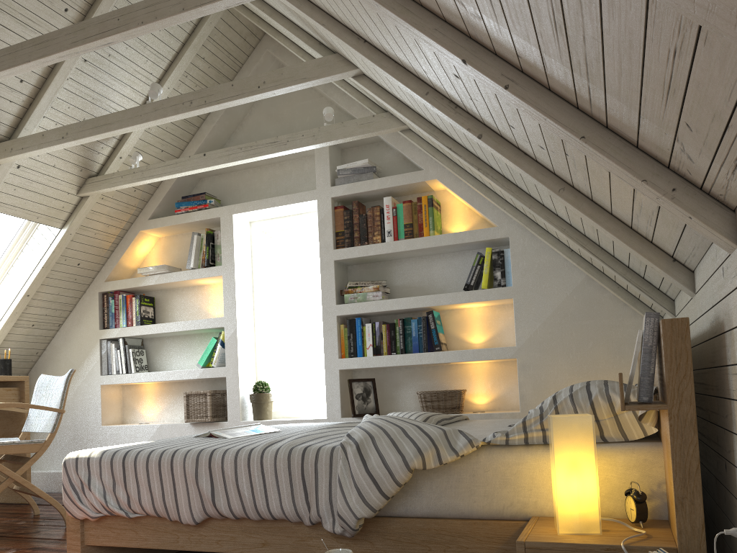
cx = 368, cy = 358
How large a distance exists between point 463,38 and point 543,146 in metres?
0.43

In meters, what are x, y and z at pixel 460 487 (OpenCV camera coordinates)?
(0.24, 0.33, 1.62)

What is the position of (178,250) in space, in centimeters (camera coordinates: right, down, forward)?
(-134, -76, 446)

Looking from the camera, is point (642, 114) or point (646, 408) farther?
point (646, 408)

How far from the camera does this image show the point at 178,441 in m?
2.18

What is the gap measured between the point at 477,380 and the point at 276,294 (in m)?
1.51

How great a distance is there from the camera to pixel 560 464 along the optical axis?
1.35 m

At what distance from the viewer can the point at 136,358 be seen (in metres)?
4.38

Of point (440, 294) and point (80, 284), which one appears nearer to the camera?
point (440, 294)

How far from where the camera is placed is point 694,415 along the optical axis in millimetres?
1198

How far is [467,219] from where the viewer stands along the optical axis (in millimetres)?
3692

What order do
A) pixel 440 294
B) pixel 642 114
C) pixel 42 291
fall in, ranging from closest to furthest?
1. pixel 642 114
2. pixel 440 294
3. pixel 42 291

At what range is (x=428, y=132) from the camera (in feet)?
8.02

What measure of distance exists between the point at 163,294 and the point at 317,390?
4.40 feet

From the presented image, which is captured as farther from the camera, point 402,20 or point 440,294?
point 440,294

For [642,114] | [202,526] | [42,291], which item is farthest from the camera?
[42,291]

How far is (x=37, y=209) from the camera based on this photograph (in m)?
3.72

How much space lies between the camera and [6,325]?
4.13 meters

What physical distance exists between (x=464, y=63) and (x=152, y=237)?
373 centimetres

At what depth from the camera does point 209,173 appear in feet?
14.1

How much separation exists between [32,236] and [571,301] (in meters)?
3.31

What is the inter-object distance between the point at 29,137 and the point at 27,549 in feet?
6.54

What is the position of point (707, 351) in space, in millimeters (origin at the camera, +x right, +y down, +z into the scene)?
(754, -16, 1406)
